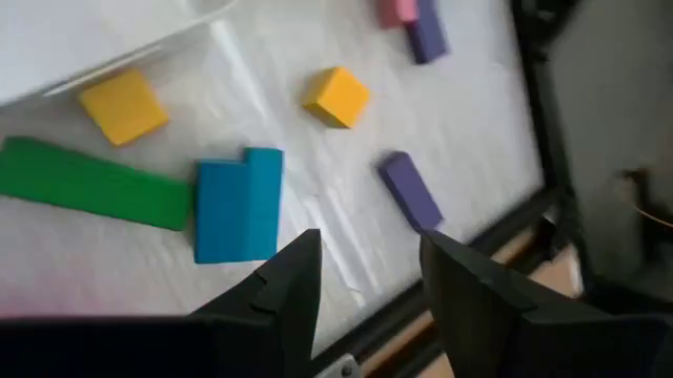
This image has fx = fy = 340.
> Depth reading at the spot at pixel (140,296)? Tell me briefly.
Approximately 21.9 centimeters.
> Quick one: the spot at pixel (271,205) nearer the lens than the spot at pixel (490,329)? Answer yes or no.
No
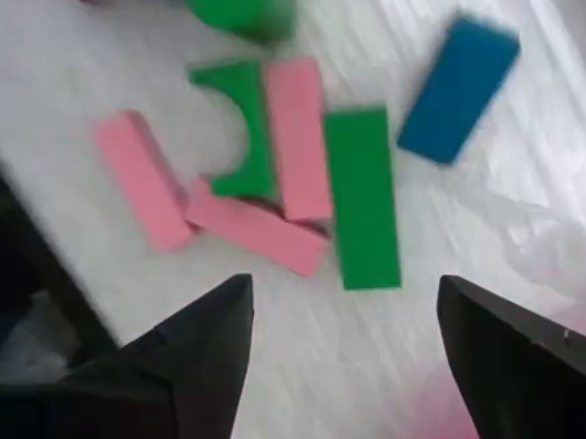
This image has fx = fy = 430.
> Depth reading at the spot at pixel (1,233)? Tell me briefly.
Approximately 27.6 centimeters.
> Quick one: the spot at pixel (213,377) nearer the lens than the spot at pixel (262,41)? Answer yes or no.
Yes
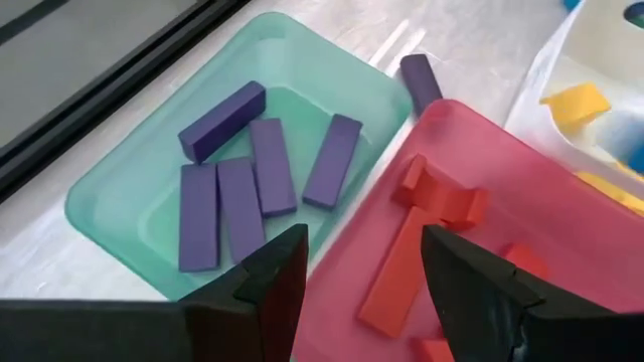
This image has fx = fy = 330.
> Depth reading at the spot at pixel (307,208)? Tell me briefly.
Approximately 24.8 centimeters.
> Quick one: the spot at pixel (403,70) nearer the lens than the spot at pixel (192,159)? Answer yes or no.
No
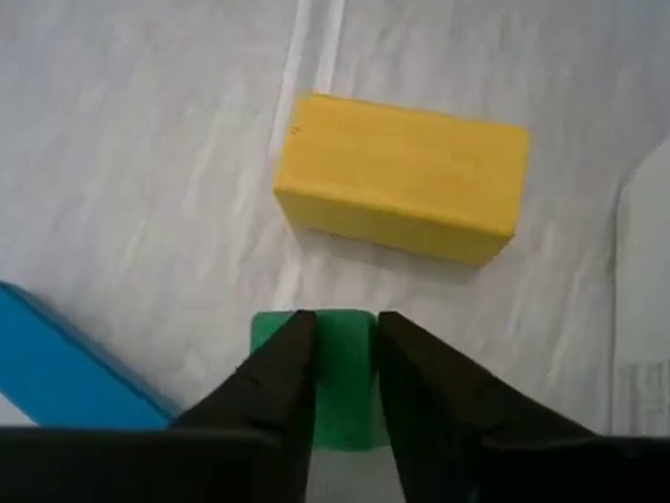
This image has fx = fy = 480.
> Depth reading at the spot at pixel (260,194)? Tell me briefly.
Approximately 12.9 centimeters.
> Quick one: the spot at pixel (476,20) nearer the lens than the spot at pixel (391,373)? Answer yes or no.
No
